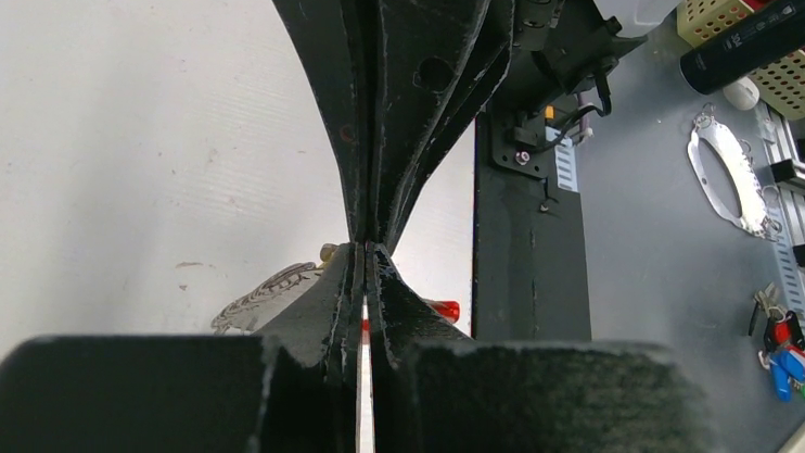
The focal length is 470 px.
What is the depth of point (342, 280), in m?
0.107
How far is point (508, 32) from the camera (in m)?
0.127
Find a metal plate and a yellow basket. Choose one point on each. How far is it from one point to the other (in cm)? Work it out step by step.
Metal plate: pixel (735, 165), depth ≈ 65.4 cm
Yellow basket: pixel (735, 2), depth ≈ 65.2 cm
Difference in the image plane ≈ 22.8 cm
Depth difference = 65.4 - 65.2 = 0.2 cm
Straight-line distance = √(difference in the image plane² + depth difference²) = √(22.8² + 0.2²) = 22.8 cm
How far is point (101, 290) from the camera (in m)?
0.305
